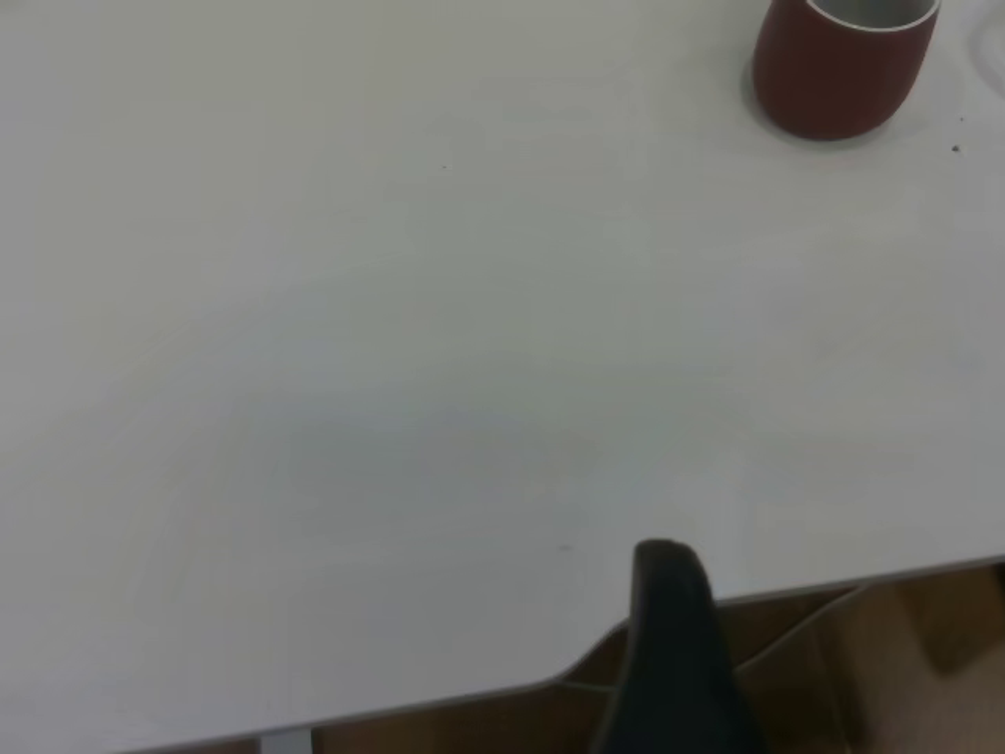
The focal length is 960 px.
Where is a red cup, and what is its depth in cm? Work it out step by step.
Location: (836, 62)
Opposite edges: (752, 69), (919, 69)
Size in the image = 919 − 752 = 167 px
Physical size ≈ 9.0 cm
Distance from the camera = focal length × physical size / size in the image = 960 × 9.0 / 167 = 51.7 cm
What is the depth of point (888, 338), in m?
0.516
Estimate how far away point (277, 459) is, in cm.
47.9
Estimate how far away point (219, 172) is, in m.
0.552
